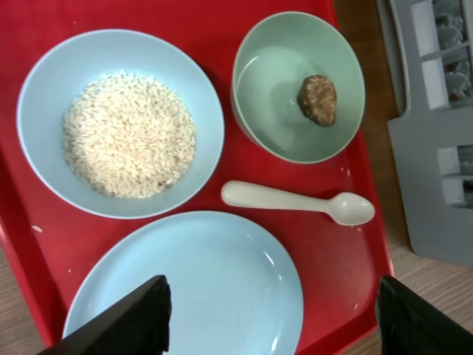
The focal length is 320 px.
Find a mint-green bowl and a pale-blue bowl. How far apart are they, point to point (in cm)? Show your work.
Mint-green bowl: pixel (294, 47), depth ≈ 28.5 cm
Pale-blue bowl: pixel (105, 50), depth ≈ 20.6 cm
Gap across the image ≈ 13.1 cm
Depth gap = 28.5 − 20.6 = 7.9 cm
Distance = √(gap across the image² + depth gap²) = √(13.1² + 7.9²) = 15.3 cm
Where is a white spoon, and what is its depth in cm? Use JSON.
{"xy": [349, 208], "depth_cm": 31.7}
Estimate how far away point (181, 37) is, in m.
0.258
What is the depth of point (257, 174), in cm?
28.8
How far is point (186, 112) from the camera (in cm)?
24.3
